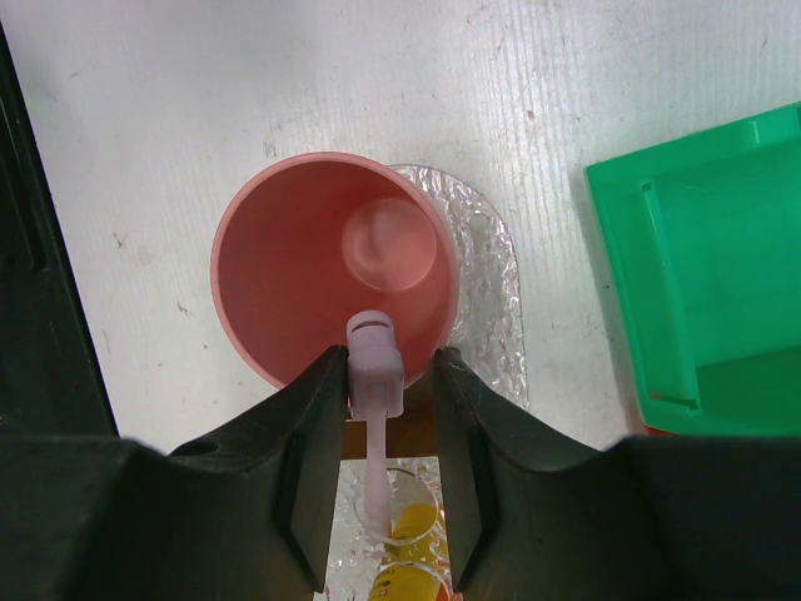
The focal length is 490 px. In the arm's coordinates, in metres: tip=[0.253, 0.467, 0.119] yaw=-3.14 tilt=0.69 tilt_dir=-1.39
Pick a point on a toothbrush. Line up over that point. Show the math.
Toothbrush: pixel (374, 376)
Where the gripper would land: (388, 360)
Error right in the image ≈ -0.001 m
Error up in the image ≈ 0.001 m
Image right, in the arm's axes = (cos(yaw), sin(yaw)) = (cos(-3.14), sin(-3.14)) = (-1.000, -0.002)
Image up, in the arm's axes = (-sin(yaw), cos(yaw)) = (0.002, -1.000)
Move = error right · image right + error up · image up = -0.001 · (-1.000, -0.002) + 0.001 · (0.002, -1.000) = (0.001, -0.001) m
Target = tip + move = (0.253, 0.467) + (0.001, -0.001) = (0.254, 0.466) m
Length of the move = √(0.001² + (-0.001)²) = 0.001 m
Lined up to begin with (within 0.02 m)? 0.001 < 0.02, so yes
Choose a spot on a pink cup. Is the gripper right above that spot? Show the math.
Pink cup: pixel (275, 251)
Where the gripper would land: (388, 360)
Error right in the image ≈ -0.047 m
Error up in the image ≈ 0.030 m
Image right, in the arm's axes = (cos(yaw), sin(yaw)) = (cos(-3.14), sin(-3.14)) = (-1.000, -0.002)
Image up, in the arm's axes = (-sin(yaw), cos(yaw)) = (0.002, -1.000)
Move = error right · image right + error up · image up = -0.047 · (-1.000, -0.002) + 0.030 · (0.002, -1.000) = (0.047, -0.030) m
Target = tip + move = (0.253, 0.467) + (0.047, -0.030) = (0.300, 0.437) m
Length of the move = √(0.047² + (-0.030)²) = 0.056 m
Lined up (within 0.02 m)? 0.056 ≥ 0.02, so no
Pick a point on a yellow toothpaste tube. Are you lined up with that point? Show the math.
Yellow toothpaste tube: pixel (411, 526)
Where the gripper would land: (388, 360)
Error right in the image ≈ 0.000 m
Error up in the image ≈ -0.106 m
Image right, in the arm's axes = (cos(yaw), sin(yaw)) = (cos(-3.14), sin(-3.14)) = (-1.000, -0.002)
Image up, in the arm's axes = (-sin(yaw), cos(yaw)) = (0.002, -1.000)
Move = error right · image right + error up · image up = 0.000 · (-1.000, -0.002) + (-0.106) · (0.002, -1.000) = (0.000, 0.106) m
Target = tip + move = (0.253, 0.467) + (0.000, 0.106) = (0.253, 0.573) m
Length of the move = √(0.000² + 0.106²) = 0.106 m
Lined up (within 0.02 m)? 0.106 ≥ 0.02, so no
